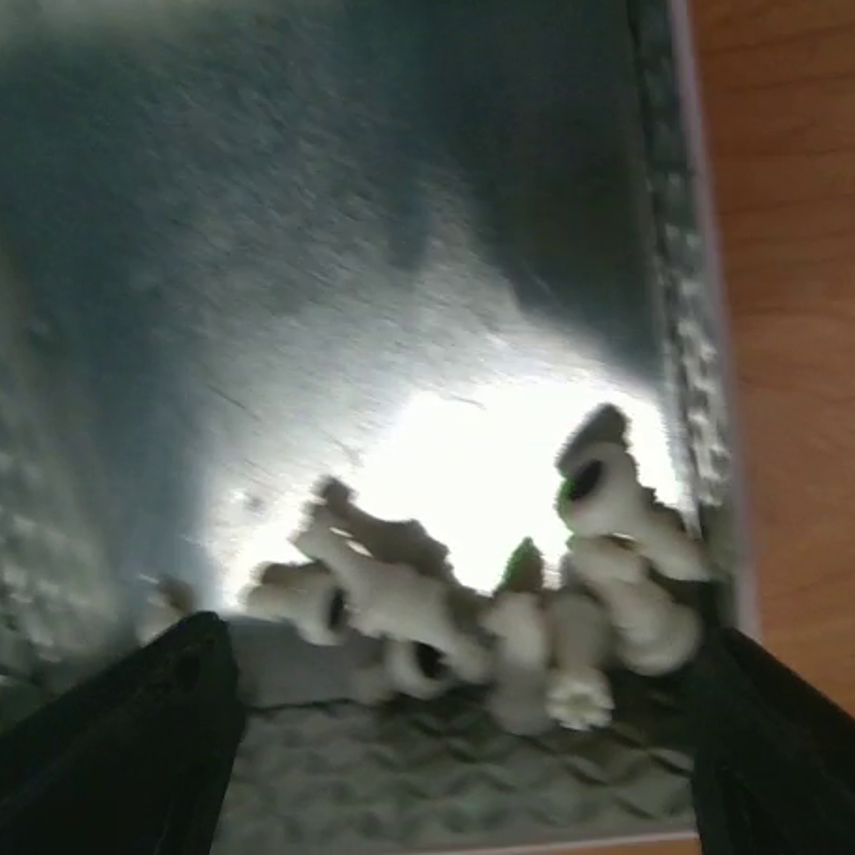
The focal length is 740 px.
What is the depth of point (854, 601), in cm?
16.1
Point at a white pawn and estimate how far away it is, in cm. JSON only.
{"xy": [605, 500], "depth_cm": 14.1}
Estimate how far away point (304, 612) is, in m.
0.164
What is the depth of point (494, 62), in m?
0.134
